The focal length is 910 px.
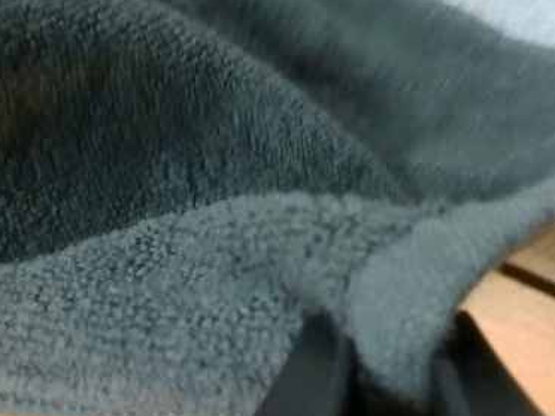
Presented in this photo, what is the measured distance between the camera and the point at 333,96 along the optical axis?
0.341 meters

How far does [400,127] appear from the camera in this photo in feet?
1.102

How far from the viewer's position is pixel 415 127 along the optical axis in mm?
335

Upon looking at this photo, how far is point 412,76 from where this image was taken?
1.110ft

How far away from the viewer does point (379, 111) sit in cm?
33.9

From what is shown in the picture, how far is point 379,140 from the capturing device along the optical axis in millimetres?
335

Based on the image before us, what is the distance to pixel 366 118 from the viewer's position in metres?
0.338

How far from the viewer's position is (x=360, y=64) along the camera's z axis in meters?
0.341
